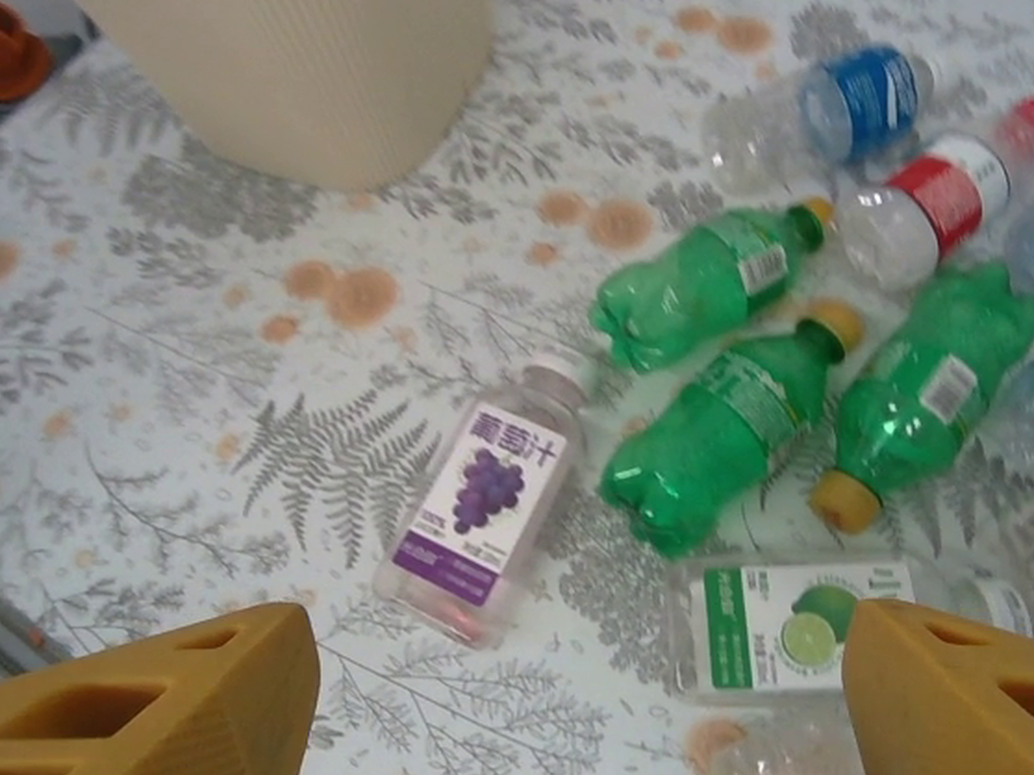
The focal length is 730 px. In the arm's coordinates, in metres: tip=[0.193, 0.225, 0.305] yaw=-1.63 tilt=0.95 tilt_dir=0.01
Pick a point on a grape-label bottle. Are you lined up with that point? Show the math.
Grape-label bottle: at (480, 520)
Where the gripper would land if it went straight down: (644, 724)
Offset right in the image ≈ -0.075 m
Offset up in the image ≈ 0.091 m
Image right, in the arm's axes = (cos(yaw), sin(yaw)) = (cos(-1.63), sin(-1.63)) = (-0.059, -0.998)
Image up, in the arm's axes = (-sin(yaw), cos(yaw)) = (0.998, -0.059)
Move = offset right · image right + offset up · image up = -0.075 · (-0.059, -0.998) + 0.091 · (0.998, -0.059) = (0.095, 0.069) m
New position = tip + move = (0.193, 0.225) + (0.095, 0.069) = (0.288, 0.294) m
Distance to move = √(0.095² + 0.069²) = 0.117 m
Lined up (within 0.02 m)? 0.117 ≥ 0.02, so no
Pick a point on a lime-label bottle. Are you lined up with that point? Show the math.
Lime-label bottle: at (797, 625)
Where the gripper would land if it went straight down: (644, 724)
Offset right in the image ≈ 0.071 m
Offset up in the image ≈ 0.038 m
Image right, in the arm's axes = (cos(yaw), sin(yaw)) = (cos(-1.63), sin(-1.63)) = (-0.059, -0.998)
Image up, in the arm's axes = (-sin(yaw), cos(yaw)) = (0.998, -0.059)
Move = offset right · image right + offset up · image up = 0.071 · (-0.059, -0.998) + 0.038 · (0.998, -0.059) = (0.034, -0.073) m
New position = tip + move = (0.193, 0.225) + (0.034, -0.073) = (0.227, 0.152) m
Distance to move = √(0.034² + (-0.073)²) = 0.081 m
Lined up (within 0.02 m)? 0.081 ≥ 0.02, so no
